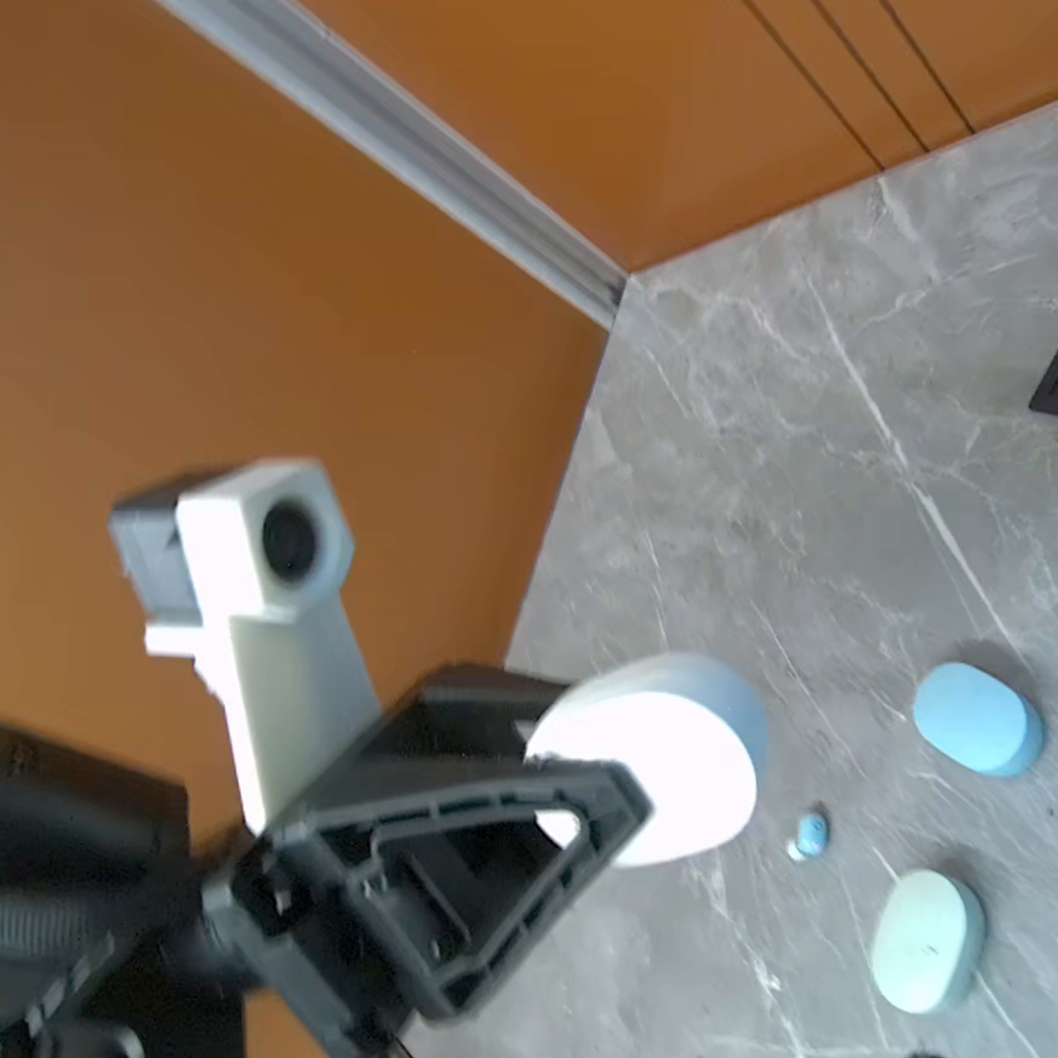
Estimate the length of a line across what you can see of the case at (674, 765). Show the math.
True size ≈ 4.5 cm
Opposite edges: (600, 674), (733, 838)
Size in the image = √((733 − 600)² + (838 − 674)²) = 211 px
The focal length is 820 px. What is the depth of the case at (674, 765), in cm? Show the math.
Distance from the camera = focal length × true size ÷ size in the image = 820 × 4.5 ÷ 211 = 17.5 cm
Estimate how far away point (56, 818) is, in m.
0.23
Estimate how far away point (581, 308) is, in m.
0.87
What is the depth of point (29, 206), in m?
0.59
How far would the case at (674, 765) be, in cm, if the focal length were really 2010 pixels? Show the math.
Distance from the camera = focal length × true size ÷ size in the image = 2010 × 4.5 ÷ 211 = 42.9 cm
